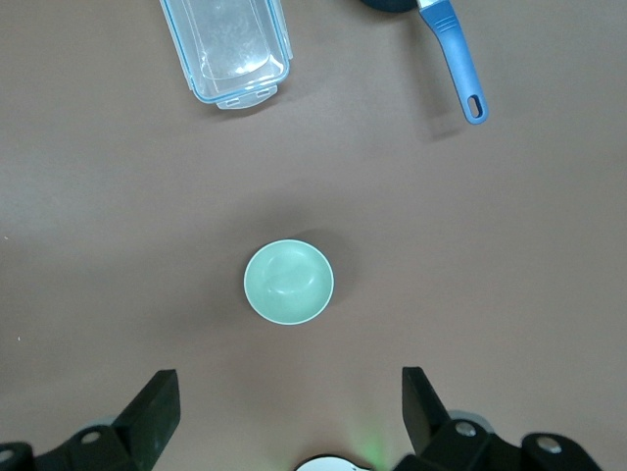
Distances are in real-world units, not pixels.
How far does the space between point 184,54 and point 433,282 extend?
499 mm

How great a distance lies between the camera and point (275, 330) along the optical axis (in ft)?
2.082

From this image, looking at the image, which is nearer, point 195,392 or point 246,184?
point 246,184

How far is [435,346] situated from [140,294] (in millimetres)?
502

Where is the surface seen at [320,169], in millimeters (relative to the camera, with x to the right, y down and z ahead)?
(7, -104, 582)

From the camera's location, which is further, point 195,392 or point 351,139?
point 195,392

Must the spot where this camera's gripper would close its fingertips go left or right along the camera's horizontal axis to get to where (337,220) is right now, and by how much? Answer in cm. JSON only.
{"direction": "right", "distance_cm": 4.5}

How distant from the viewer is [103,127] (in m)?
0.556

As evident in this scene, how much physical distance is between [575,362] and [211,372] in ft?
2.112

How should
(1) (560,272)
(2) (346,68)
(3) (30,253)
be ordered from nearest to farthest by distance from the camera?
(2) (346,68)
(3) (30,253)
(1) (560,272)

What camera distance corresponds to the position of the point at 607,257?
63.0 centimetres

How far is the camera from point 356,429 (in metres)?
0.682

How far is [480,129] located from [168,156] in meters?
0.477

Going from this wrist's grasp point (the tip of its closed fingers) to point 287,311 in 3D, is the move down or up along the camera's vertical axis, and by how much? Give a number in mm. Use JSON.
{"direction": "down", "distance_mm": 60}

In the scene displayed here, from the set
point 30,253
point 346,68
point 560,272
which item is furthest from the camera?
point 560,272

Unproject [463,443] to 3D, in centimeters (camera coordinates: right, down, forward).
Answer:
(3.9, 5.4, 9.8)

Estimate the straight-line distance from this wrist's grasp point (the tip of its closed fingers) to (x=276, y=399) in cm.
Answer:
55.0

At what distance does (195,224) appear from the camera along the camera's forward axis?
23.31 inches

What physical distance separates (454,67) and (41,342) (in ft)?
2.473

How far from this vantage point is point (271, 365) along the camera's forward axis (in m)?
0.648

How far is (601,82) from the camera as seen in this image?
0.567 m

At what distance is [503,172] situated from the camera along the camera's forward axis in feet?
1.944

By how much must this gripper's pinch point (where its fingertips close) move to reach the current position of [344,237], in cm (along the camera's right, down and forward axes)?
(5.6, -5.8, 44.2)

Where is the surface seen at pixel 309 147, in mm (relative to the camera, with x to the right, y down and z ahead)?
(-10, -135, 574)

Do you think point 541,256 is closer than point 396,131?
No

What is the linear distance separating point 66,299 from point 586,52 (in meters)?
0.891

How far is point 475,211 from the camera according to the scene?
60.5 cm
